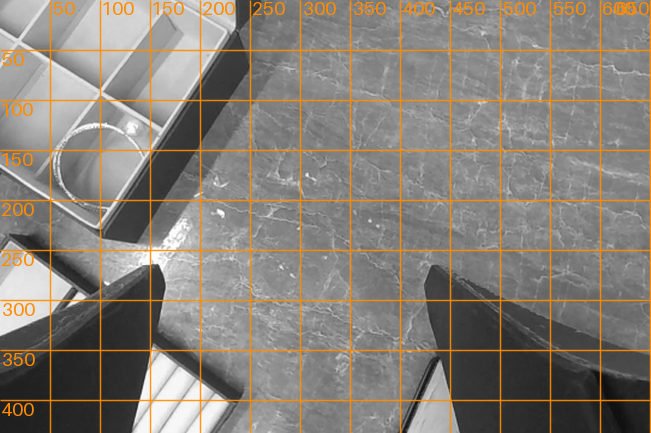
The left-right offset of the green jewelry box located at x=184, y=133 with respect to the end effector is 8.0 centimetres left.
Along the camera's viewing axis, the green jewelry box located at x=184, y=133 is 34.1 centimetres out.
